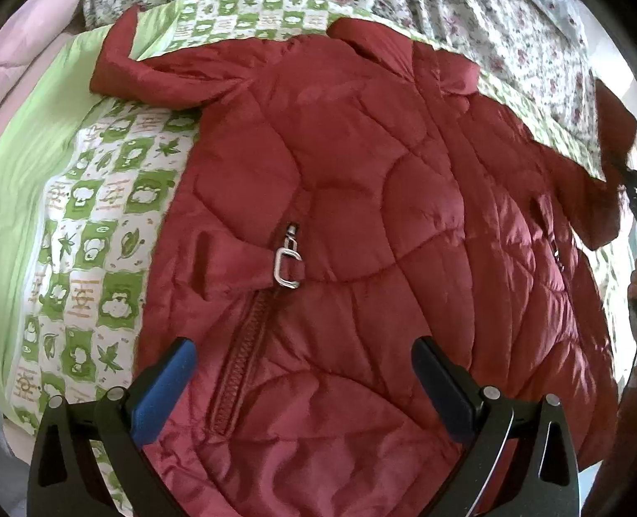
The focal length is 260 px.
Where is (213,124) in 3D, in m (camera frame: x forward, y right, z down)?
(0.177, -0.085, -0.111)

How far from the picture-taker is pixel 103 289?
14.6 centimetres

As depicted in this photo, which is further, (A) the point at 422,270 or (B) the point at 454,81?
(B) the point at 454,81

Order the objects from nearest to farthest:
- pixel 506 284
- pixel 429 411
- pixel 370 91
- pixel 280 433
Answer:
pixel 280 433
pixel 429 411
pixel 506 284
pixel 370 91

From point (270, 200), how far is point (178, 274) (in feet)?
0.251

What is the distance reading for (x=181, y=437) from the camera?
0.093 meters

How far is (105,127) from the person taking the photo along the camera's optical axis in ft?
0.619

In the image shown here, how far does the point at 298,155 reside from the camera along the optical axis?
17.8cm

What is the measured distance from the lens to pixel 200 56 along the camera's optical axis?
17.6cm

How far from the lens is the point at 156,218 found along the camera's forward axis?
0.174 meters

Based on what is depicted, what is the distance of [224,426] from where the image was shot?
107mm

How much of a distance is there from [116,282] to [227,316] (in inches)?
4.14

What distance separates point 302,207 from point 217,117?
11.2 cm

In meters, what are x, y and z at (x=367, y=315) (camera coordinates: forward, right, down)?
(0.152, 0.030, 0.035)

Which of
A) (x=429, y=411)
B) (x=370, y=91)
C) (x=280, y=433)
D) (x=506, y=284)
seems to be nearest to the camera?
(x=280, y=433)

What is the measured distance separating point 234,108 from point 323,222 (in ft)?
0.412

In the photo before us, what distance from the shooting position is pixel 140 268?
15.9 cm

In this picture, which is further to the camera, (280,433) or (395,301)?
(395,301)

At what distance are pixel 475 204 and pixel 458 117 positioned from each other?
0.507 feet

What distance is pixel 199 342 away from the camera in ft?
0.396

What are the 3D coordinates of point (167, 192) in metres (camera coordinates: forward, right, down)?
(0.183, -0.126, -0.057)

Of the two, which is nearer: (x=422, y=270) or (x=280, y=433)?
(x=280, y=433)

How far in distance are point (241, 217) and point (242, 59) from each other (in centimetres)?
16.8
